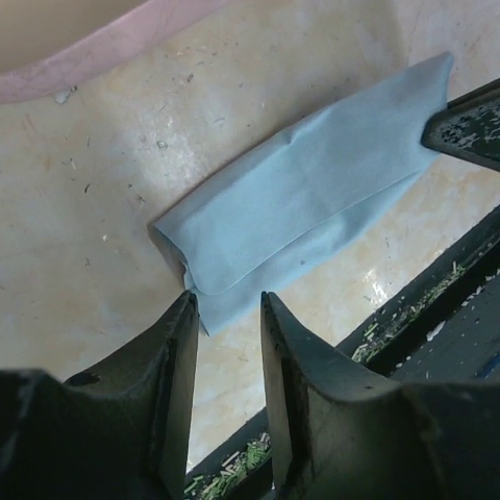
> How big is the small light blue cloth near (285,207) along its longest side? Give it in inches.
I'd say 4.7 inches.
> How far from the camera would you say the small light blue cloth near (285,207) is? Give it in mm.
Roughly 175 millimetres from the viewpoint.
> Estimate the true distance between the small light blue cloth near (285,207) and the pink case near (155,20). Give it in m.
Roughly 0.095 metres.
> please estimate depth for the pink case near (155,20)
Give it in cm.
The pink case near (155,20) sits about 10.0 centimetres away.
